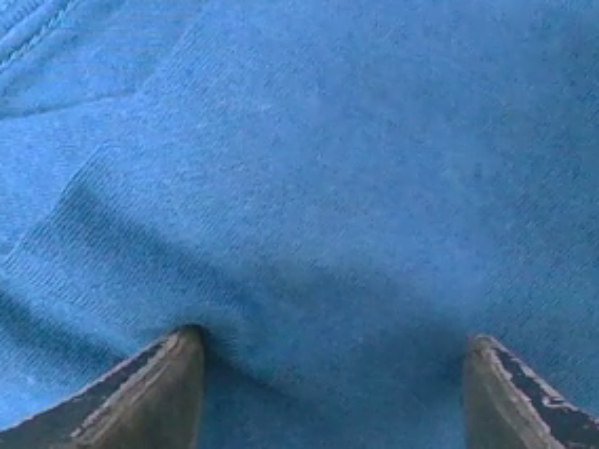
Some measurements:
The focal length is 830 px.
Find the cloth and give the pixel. (534, 121)
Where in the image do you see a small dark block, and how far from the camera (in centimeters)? This image doesn't seem to have a small dark block in it.
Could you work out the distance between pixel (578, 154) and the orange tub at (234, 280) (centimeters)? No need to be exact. I can't find the orange tub in this picture.
